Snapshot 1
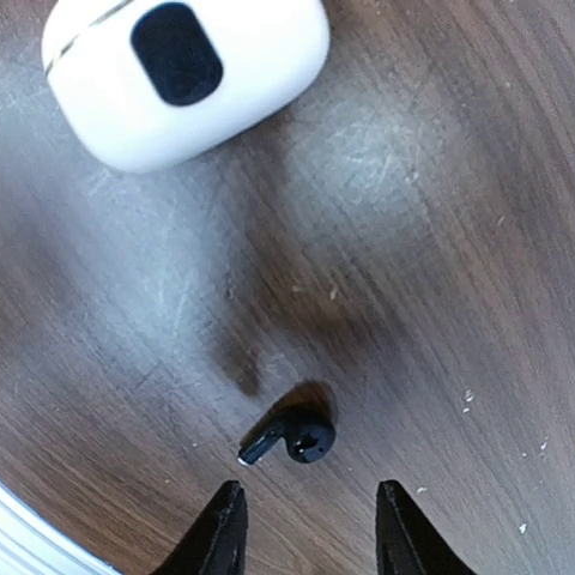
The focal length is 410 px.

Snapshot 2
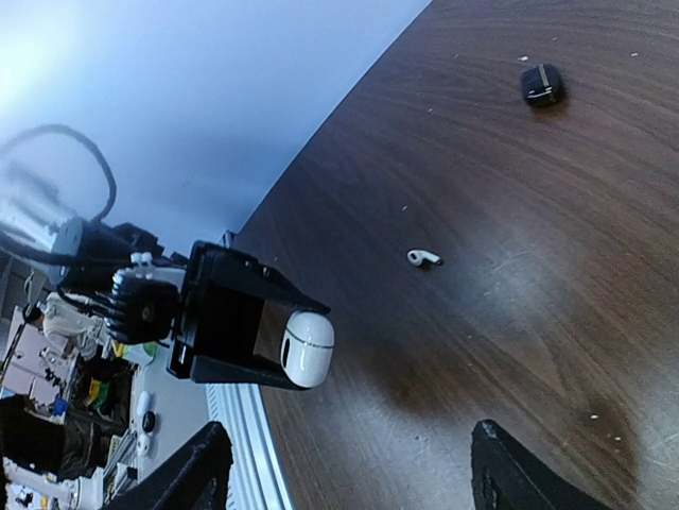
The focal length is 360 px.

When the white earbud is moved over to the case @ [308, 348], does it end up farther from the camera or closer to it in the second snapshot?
closer
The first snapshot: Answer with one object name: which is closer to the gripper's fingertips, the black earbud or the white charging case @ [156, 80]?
the black earbud
